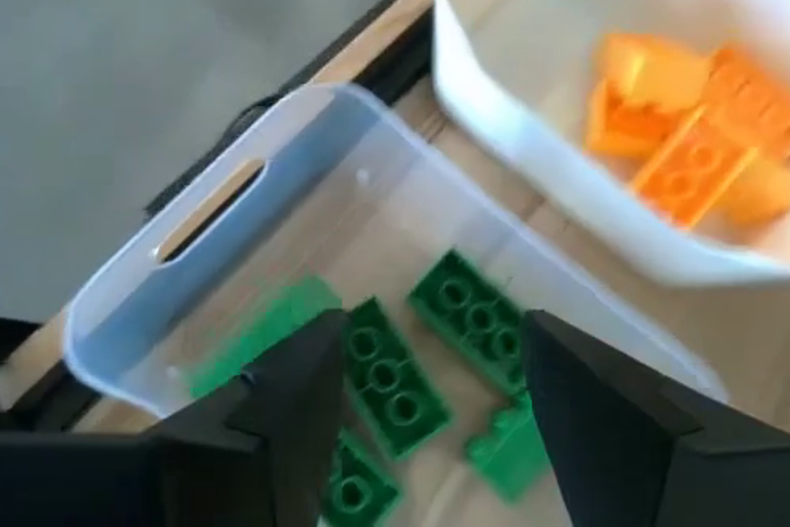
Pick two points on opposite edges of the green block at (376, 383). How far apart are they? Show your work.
Physical span ≈ 3.2 cm
Edge pixels: (353, 399), (415, 359)
Span in the image = √((415 - 353)² + (399 - 359)²) = 74 px
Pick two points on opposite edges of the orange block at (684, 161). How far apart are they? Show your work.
Physical span ≈ 3.6 cm
Edge pixels: (663, 144), (723, 194)
Span in the image = √((723 - 663)² + (194 - 144)²) = 78 px
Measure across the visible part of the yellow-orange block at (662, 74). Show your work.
Physical span ≈ 5.3 cm
Edge pixels: (600, 62), (706, 83)
Span in the image = √((706 - 600)² + (83 - 62)²) = 108 px
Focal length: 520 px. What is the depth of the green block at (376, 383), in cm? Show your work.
Distance from the camera = focal length · physical span / span in the image = 520 · 3.2 / 74 = 22.5 cm
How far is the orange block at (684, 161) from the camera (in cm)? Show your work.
Distance from the camera = focal length · physical span / span in the image = 520 · 3.6 / 78 = 24.0 cm
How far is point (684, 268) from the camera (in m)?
0.229
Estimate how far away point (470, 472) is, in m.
0.234
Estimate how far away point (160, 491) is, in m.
0.035
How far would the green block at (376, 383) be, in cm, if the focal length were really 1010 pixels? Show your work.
Distance from the camera = focal length · physical span / span in the image = 1010 · 3.2 / 74 = 43.7 cm
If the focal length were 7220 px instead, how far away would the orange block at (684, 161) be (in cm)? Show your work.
Distance from the camera = focal length · physical span / span in the image = 7220 · 3.6 / 78 = 333.2 cm
